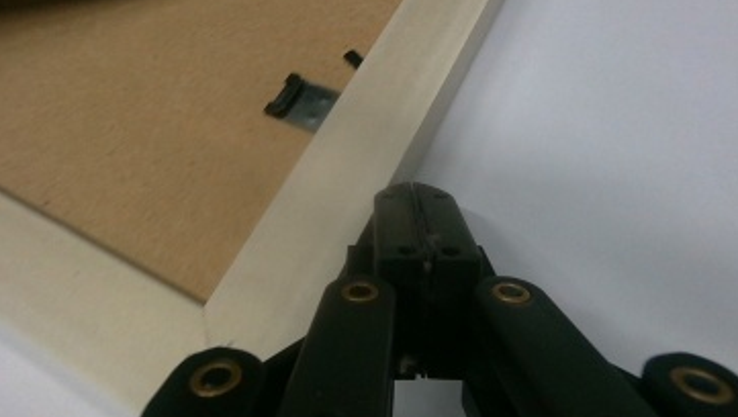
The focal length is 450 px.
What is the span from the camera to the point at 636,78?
13.0 cm

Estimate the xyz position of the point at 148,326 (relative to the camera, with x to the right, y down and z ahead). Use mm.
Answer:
(-46, 25, 93)

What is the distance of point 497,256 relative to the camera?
111mm

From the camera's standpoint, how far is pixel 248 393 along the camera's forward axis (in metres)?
0.054

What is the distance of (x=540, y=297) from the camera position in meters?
0.069

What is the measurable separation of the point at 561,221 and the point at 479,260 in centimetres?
5.0

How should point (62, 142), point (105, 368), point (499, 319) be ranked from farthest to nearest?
point (62, 142) > point (105, 368) > point (499, 319)

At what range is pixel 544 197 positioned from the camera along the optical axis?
11.7 cm

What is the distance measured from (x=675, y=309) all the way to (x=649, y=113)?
5.6 centimetres

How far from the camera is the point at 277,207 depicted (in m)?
0.104

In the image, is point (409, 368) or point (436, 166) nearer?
point (409, 368)

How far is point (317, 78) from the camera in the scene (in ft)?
0.446

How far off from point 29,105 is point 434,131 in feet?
0.448

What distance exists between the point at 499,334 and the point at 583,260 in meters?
0.058

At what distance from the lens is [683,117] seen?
12.3cm

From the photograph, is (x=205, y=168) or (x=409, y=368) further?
(x=205, y=168)

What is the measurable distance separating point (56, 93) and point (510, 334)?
165 millimetres

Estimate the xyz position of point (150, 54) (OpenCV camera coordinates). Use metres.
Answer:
(-0.078, -0.055, 0.156)

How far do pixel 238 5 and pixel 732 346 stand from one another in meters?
0.179

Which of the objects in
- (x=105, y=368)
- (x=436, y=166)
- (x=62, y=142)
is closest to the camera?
(x=105, y=368)

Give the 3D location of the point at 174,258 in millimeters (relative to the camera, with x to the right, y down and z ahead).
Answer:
(-45, 12, 103)

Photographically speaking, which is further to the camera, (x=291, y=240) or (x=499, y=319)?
(x=291, y=240)

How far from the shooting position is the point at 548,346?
59mm
